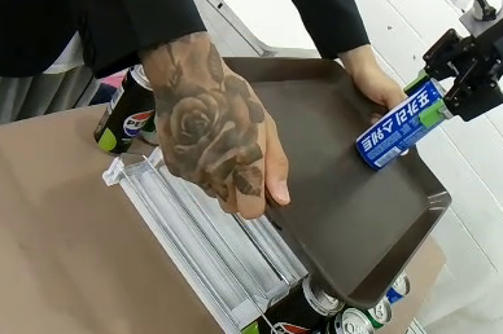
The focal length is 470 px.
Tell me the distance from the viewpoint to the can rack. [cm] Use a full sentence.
Looking through the camera, the can rack is about 64.9 cm away.

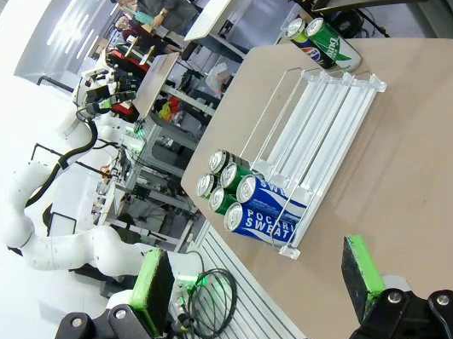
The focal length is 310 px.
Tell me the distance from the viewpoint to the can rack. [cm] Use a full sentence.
Looking through the camera, the can rack is about 65.2 cm away.

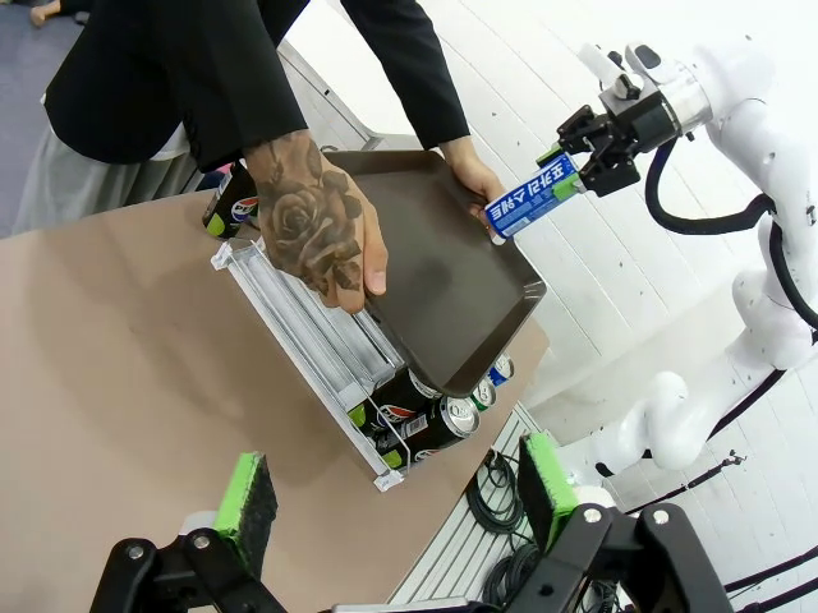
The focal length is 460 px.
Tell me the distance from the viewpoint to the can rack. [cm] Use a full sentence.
Looking through the camera, the can rack is about 64.3 cm away.

